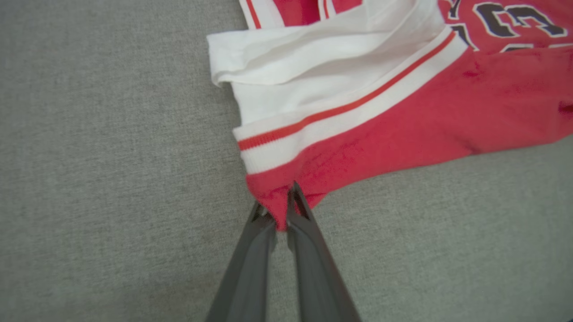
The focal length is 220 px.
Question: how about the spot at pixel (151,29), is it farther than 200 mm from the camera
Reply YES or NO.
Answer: NO

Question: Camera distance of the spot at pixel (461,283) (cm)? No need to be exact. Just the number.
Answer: 13

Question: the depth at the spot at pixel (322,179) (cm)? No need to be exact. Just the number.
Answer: 12

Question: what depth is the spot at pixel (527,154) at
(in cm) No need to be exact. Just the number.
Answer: 15

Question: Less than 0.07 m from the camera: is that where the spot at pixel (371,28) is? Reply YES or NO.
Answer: NO

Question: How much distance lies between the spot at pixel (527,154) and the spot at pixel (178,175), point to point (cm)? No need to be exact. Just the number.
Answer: 24

